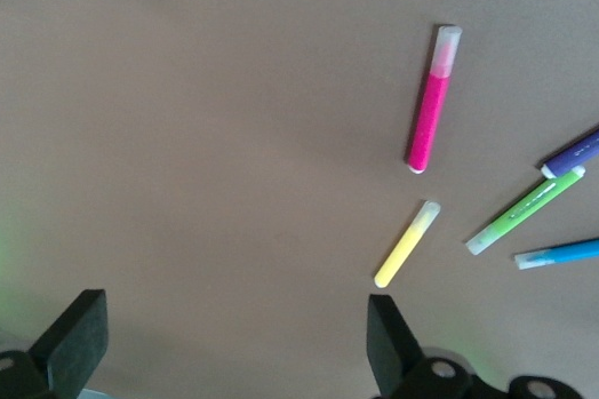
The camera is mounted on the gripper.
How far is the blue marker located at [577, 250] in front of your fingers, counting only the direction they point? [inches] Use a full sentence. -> Only counting the approach direction, the blue marker located at [577, 250] is forward of the fingertip plane by 11.2 inches.
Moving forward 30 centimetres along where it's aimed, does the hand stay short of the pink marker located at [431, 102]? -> no
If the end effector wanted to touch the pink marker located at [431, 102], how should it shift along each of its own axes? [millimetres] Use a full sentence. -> The hand-frame displacement from the fingertips to the pink marker located at [431, 102] is 140 millimetres to the right, 85 millimetres up and 189 millimetres forward.
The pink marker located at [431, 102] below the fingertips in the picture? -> No.
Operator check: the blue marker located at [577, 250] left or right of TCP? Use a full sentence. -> In this image, the blue marker located at [577, 250] sits on the gripper's right.
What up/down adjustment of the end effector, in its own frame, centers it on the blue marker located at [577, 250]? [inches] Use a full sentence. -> The gripper's vertical error to the blue marker located at [577, 250], expressed in its own frame, is 2.5 inches down.
